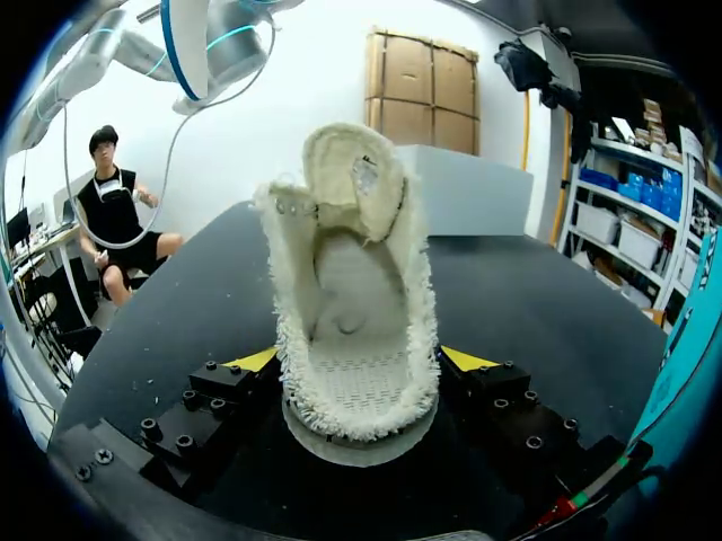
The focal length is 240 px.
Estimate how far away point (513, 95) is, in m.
1.331
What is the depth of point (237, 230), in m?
0.370
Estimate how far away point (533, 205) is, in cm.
167.0
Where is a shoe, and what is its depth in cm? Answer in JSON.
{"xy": [369, 423], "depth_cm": 7.1}
